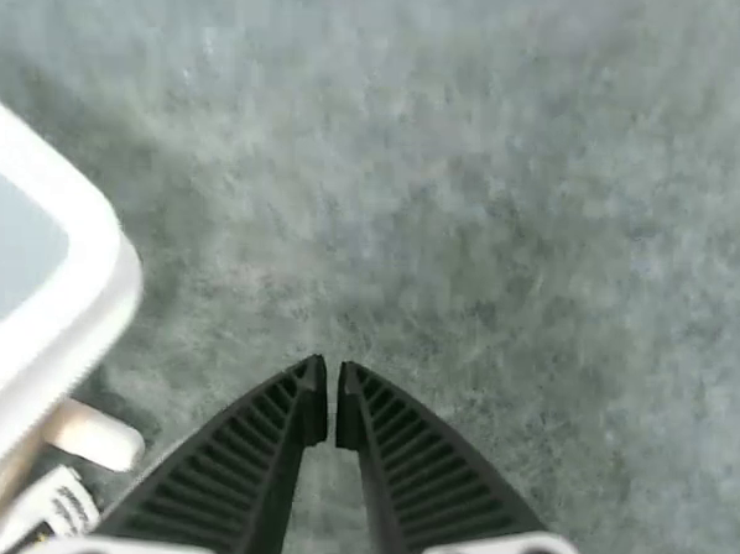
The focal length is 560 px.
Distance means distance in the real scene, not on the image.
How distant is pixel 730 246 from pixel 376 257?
105mm

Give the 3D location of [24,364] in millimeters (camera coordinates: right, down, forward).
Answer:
(-73, 18, 119)

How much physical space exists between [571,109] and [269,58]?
0.098 meters

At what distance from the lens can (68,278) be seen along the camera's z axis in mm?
129

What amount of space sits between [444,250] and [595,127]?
6.2 centimetres

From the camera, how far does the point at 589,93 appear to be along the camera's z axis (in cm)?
17.8

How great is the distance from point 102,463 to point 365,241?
0.313 ft

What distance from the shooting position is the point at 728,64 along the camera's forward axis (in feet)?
0.592

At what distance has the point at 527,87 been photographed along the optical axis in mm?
179

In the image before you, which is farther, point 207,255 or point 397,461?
point 207,255

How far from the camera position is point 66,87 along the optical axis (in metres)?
0.181

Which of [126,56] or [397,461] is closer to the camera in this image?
[397,461]

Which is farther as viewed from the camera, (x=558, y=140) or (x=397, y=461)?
(x=558, y=140)

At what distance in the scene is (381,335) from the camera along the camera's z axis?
162 millimetres

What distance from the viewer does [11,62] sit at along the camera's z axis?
0.184m

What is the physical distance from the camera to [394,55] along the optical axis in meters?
0.183

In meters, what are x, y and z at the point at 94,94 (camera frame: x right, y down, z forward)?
(-0.088, -0.058, 0.181)

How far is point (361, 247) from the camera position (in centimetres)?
16.8

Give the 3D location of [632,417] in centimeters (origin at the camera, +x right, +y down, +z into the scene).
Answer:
(7.3, 3.9, 15.6)

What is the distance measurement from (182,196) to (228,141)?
0.022 m

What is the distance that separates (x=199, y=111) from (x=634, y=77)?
139 mm
